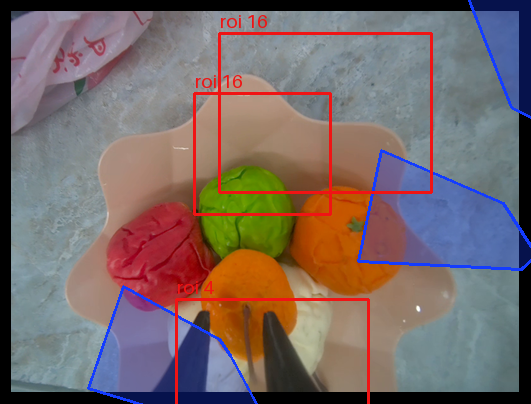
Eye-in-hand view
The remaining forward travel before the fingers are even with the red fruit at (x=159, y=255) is 2 inches.
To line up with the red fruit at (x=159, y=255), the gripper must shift left.
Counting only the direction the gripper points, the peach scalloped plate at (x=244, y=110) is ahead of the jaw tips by 4 inches.
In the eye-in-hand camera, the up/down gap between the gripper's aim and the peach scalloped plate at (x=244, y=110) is 3 inches up.
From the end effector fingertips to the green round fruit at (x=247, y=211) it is 2 inches.
